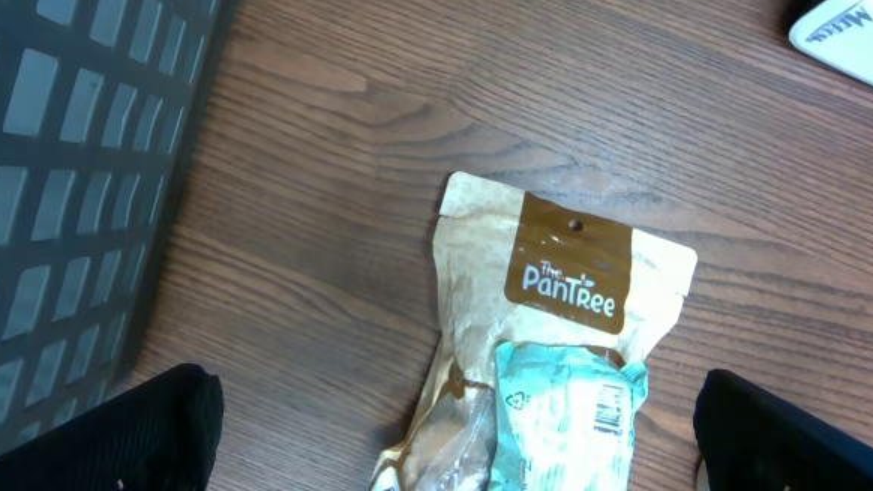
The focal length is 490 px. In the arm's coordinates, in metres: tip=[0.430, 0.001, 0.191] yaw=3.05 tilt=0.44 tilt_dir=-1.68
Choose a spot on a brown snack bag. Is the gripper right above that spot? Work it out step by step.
Brown snack bag: pixel (555, 278)
Spot straight below the gripper: (442, 280)
Error right in the picture ≈ 0.060 m
Error up in the picture ≈ 0.003 m
Picture right, in the arm's axes = (cos(yaw), sin(yaw)) = (cos(3.05), sin(3.05)) = (-0.996, 0.091)
Picture up, in the arm's axes = (-sin(yaw), cos(yaw)) = (-0.091, -0.996)
Move = error right · picture right + error up · picture up = 0.060 · (-0.996, 0.091) + 0.003 · (-0.091, -0.996) = (-0.060, 0.002) m
New position = tip + move = (0.430, 0.001) + (-0.060, 0.002) = (0.370, 0.003) m
Length of the move = √((-0.060)² + 0.002²) = 0.060 m
Lined up (within 0.02 m)? 0.060 ≥ 0.02, so no
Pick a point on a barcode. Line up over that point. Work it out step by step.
Barcode: pixel (612, 395)
Spot straight below the gripper: (442, 280)
Error right in the picture ≈ 0.084 m
Error up in the picture ≈ -0.052 m
Picture right, in the arm's axes = (cos(yaw), sin(yaw)) = (cos(3.05), sin(3.05)) = (-0.996, 0.091)
Picture up, in the arm's axes = (-sin(yaw), cos(yaw)) = (-0.091, -0.996)
Move = error right · picture right + error up · picture up = 0.084 · (-0.996, 0.091) + (-0.052) · (-0.091, -0.996) = (-0.079, 0.059) m
New position = tip + move = (0.430, 0.001) + (-0.079, 0.059) = (0.351, 0.060) m
Length of the move = √((-0.079)² + 0.059²) = 0.099 m
Already lined up (within 0.02 m)? 0.099 ≥ 0.02, so no
